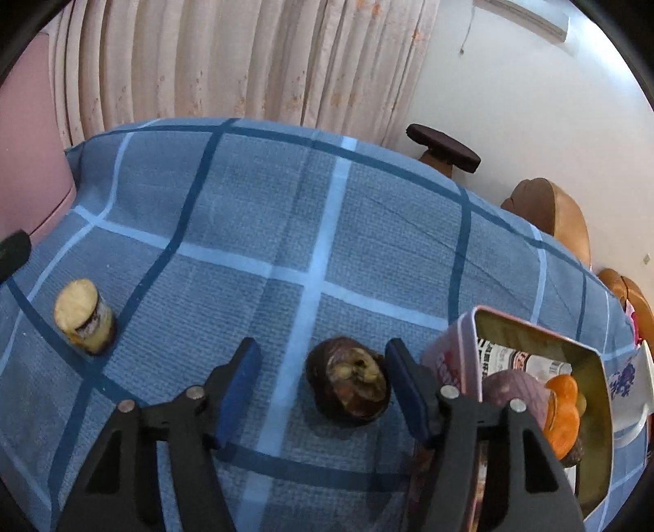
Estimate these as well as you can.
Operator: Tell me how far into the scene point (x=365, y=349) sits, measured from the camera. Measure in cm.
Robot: 10.9
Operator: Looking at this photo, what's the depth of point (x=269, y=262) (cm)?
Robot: 15.5
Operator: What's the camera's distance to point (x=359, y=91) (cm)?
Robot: 129.2
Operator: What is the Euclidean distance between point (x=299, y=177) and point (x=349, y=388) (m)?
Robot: 0.140
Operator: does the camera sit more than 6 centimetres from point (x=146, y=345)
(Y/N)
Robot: Y.
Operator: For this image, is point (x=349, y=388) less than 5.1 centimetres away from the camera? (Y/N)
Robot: N.
